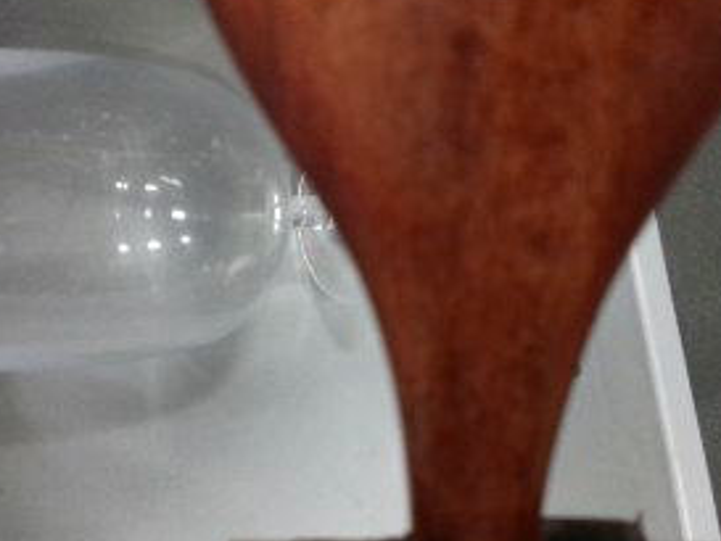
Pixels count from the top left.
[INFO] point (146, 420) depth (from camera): 0.26 m
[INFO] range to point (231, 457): 0.27 m
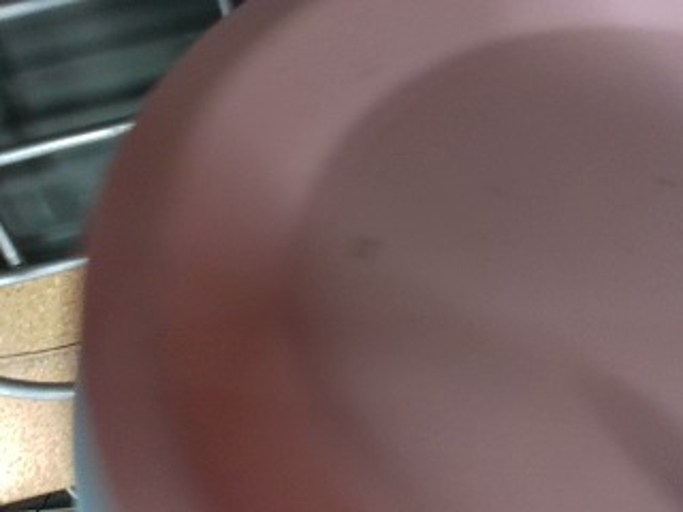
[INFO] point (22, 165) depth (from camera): 0.18 m
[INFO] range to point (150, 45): 0.17 m
